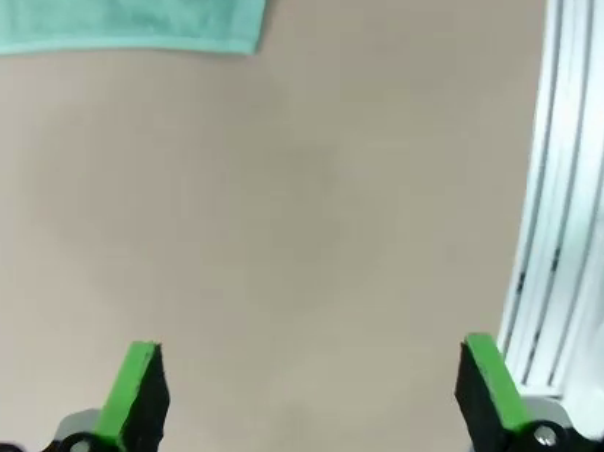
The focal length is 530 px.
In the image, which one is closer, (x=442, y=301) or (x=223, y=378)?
(x=442, y=301)

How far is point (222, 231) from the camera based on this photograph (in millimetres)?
346

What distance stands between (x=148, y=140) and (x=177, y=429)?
0.234 m

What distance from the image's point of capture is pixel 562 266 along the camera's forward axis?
1.499 feet

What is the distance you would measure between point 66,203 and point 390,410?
0.280 m

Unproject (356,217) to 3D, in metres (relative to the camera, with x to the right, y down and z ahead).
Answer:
(0.034, -0.005, 0.331)

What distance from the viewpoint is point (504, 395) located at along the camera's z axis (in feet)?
0.354

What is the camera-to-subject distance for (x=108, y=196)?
35.0 cm

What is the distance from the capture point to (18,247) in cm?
37.5

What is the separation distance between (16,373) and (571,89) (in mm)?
551

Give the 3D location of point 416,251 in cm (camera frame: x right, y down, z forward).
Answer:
(7.3, 1.7, 33.2)

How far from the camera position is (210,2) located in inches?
11.84

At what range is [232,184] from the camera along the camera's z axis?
33.5cm

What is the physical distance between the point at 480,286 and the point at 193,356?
0.211 meters

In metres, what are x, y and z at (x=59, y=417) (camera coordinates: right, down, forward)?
(-0.221, 0.176, 0.426)

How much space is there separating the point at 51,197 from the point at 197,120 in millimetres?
130

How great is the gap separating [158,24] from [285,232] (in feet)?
0.514

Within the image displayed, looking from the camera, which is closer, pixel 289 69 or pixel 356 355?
pixel 289 69

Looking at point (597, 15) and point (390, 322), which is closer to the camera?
point (390, 322)

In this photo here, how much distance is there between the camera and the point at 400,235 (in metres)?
0.330

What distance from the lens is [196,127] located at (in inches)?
12.88

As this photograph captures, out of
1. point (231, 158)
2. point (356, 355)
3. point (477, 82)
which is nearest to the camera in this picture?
point (477, 82)

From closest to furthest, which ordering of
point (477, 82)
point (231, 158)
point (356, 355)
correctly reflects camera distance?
point (477, 82) → point (231, 158) → point (356, 355)
